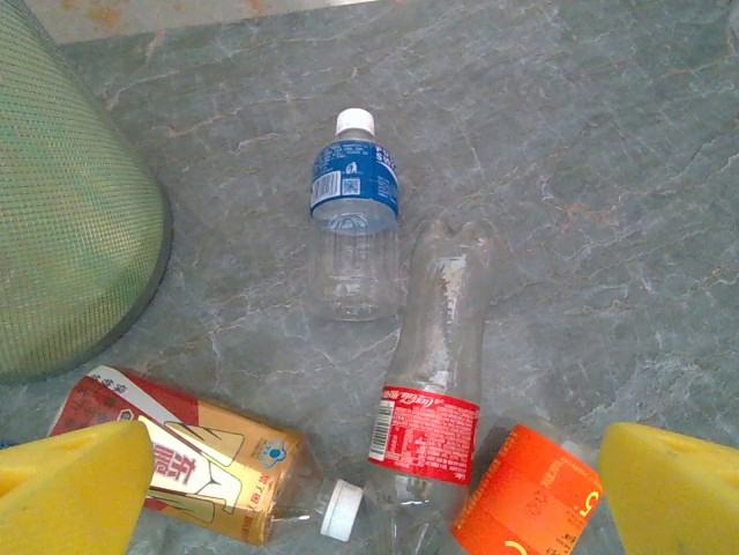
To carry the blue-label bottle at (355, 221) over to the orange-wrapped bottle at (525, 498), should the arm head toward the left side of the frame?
no
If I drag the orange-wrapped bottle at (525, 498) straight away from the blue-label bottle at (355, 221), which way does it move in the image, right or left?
right
